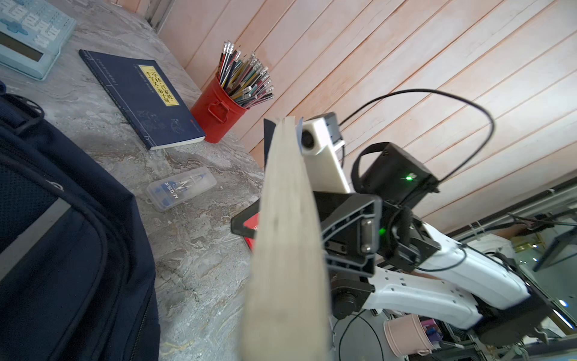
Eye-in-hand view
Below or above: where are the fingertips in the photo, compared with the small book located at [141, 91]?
below
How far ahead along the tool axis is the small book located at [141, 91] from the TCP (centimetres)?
35.7
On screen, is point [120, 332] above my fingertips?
no
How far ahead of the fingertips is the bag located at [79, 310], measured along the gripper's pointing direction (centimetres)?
2.6
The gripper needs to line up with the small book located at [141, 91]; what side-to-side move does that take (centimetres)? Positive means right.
-26.2
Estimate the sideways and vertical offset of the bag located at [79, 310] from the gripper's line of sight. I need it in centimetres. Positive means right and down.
[-13.6, 4.3]
